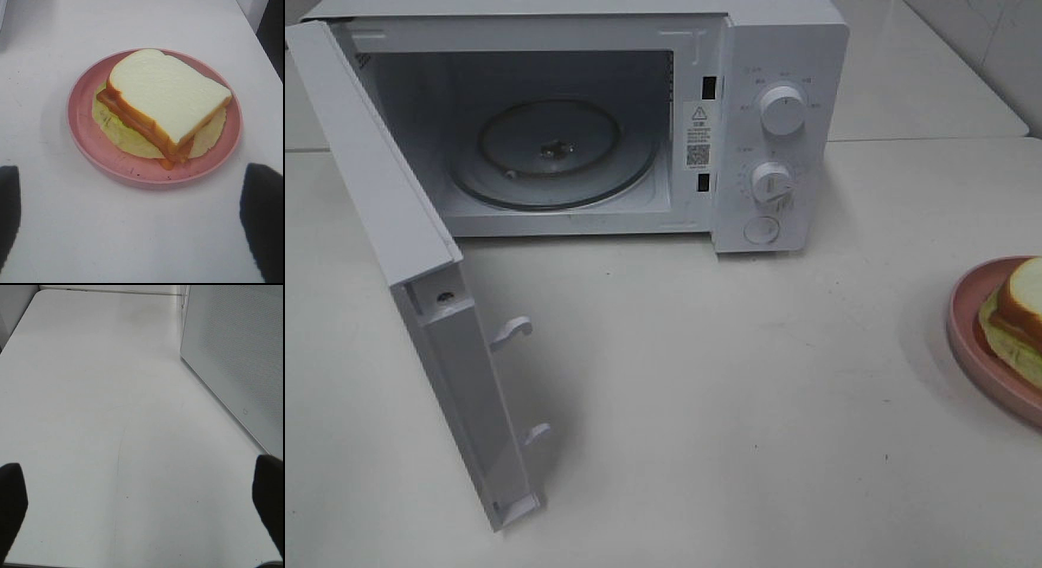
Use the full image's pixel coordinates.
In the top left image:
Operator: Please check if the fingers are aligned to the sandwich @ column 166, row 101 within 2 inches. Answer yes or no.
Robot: No.
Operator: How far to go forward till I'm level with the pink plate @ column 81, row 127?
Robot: ~11.4 inches.
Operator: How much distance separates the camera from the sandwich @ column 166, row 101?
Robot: ~15.9 inches.
